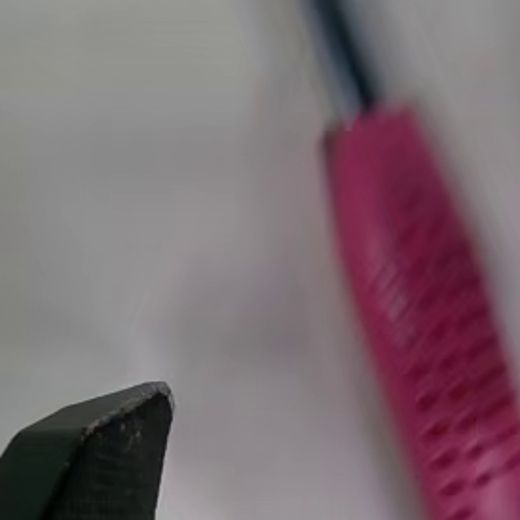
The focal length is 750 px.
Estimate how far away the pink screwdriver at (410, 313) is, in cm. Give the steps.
Physical size ≈ 2.0 cm
Opposite edges: (362, 329), (487, 290)
Size in the image = √((487 - 362)² + (329 - 290)²) = 131 px
Depth = focal length × physical size / size in the image = 750 × 2.0 / 131 = 11.5 cm
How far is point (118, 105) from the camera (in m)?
0.097
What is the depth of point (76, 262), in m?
0.098
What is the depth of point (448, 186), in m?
0.108
